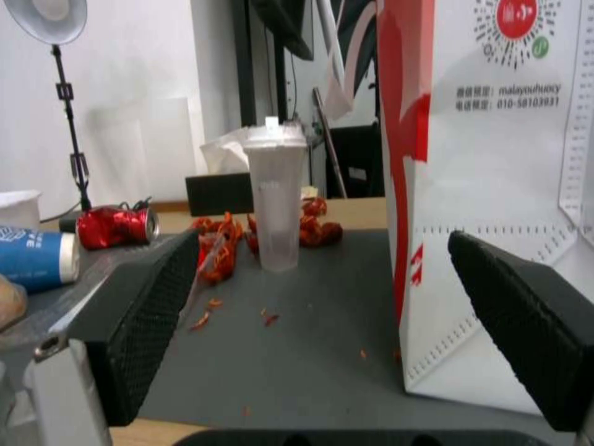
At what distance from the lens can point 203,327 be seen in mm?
345

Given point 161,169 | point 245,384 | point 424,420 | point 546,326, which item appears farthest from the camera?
point 161,169

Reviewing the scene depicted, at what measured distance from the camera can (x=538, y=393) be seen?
0.260 feet

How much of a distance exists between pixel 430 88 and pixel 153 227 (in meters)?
0.592

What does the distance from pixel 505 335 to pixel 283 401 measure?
0.633ft

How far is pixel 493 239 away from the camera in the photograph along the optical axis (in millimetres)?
194

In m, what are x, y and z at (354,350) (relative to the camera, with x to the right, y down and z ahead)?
(0.055, 0.094, 0.285)

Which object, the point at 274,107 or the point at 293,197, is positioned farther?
the point at 274,107

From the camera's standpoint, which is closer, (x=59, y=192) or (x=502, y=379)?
(x=502, y=379)

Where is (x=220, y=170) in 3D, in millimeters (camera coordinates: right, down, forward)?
(-201, -98, 783)

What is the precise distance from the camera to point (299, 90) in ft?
8.205

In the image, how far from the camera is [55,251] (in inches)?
17.55

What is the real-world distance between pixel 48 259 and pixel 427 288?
515 mm

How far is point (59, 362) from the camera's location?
0.210ft

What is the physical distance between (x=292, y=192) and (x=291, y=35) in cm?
86.2

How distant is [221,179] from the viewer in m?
0.751

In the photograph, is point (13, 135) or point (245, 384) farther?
point (13, 135)

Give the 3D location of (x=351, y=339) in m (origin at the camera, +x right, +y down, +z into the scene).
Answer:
(0.054, 0.090, 0.299)

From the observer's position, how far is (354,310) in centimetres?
34.1

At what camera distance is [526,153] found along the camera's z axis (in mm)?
183

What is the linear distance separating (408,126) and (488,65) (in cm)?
5.2

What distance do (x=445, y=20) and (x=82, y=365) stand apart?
0.208 m

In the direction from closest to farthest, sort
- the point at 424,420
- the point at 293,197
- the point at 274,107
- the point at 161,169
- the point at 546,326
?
the point at 546,326, the point at 424,420, the point at 293,197, the point at 161,169, the point at 274,107
